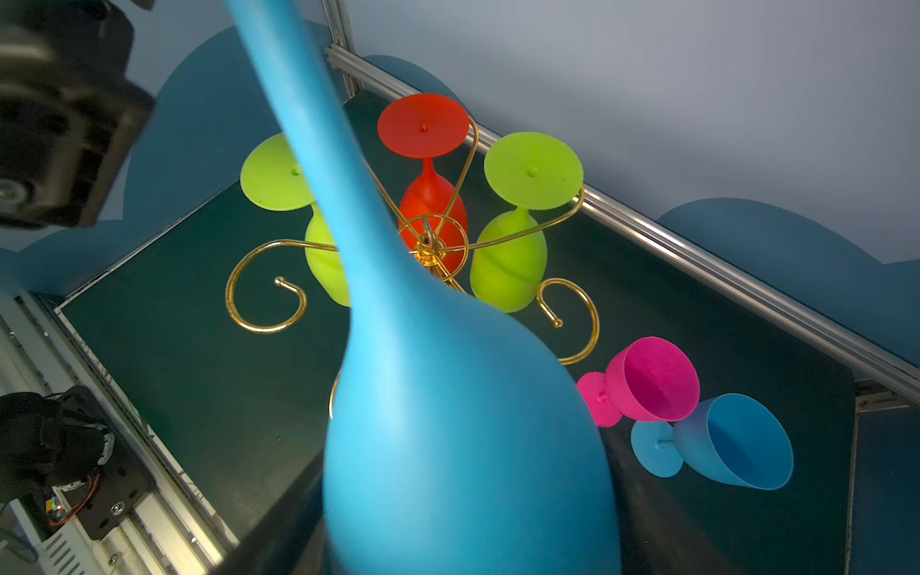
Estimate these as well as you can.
**Width across the pink bowl at pixel (649, 378), please. [cm] Format: JSON**
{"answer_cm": 9.6}

